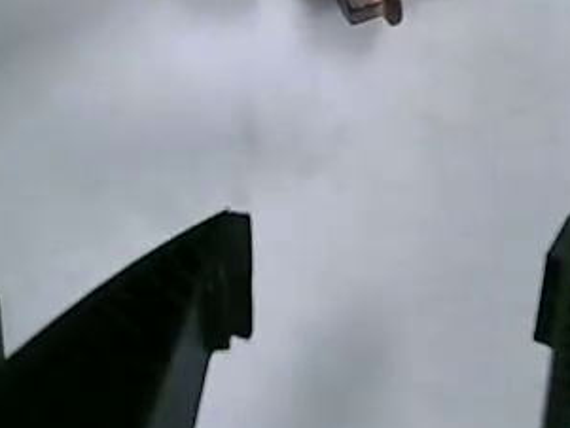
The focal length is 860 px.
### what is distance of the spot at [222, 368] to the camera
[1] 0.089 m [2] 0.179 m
[2]

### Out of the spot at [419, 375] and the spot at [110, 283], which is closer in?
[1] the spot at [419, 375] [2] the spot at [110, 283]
[2]

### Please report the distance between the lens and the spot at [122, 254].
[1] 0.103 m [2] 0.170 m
[2]

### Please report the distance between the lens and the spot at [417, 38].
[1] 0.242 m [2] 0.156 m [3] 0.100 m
[2]

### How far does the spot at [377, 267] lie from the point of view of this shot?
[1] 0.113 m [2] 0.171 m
[2]

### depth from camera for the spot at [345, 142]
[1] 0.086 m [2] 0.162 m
[2]

